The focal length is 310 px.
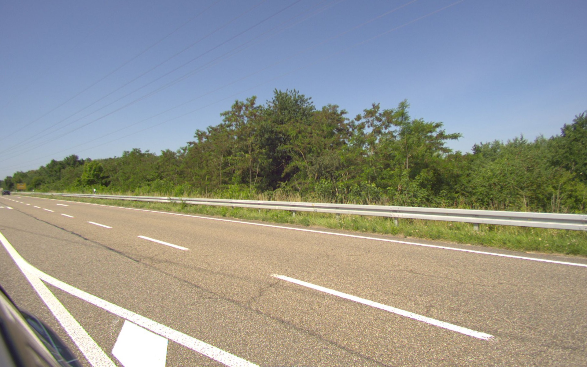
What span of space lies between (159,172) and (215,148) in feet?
34.7

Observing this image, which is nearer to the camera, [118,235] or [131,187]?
[118,235]

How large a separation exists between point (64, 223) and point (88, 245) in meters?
6.93

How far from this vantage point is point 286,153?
108ft

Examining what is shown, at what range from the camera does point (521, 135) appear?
43361mm

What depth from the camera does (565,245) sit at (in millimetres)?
5952

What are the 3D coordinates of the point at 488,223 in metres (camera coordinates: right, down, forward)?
(4.70, 0.95, 7.19)

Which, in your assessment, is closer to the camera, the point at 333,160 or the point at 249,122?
the point at 333,160

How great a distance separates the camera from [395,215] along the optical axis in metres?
8.53

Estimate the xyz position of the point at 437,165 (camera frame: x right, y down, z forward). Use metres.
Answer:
(7.31, -0.81, 15.06)

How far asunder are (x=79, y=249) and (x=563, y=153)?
4295 centimetres

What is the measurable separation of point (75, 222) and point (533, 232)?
16658mm

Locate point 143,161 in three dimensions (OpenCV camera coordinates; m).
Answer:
(-21.87, -3.15, 45.78)

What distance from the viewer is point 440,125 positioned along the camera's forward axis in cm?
1753

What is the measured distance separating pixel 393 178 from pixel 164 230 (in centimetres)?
1256

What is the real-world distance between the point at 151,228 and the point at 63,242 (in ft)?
9.66

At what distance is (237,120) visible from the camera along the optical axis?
2509cm

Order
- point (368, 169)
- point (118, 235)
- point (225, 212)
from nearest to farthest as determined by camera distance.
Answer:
1. point (118, 235)
2. point (225, 212)
3. point (368, 169)

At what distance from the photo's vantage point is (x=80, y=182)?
54872 millimetres

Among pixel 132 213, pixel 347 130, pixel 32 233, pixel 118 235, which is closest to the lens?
pixel 118 235

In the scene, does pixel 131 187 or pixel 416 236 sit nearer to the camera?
pixel 416 236

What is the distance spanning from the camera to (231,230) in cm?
991

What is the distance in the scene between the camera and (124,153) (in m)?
51.4
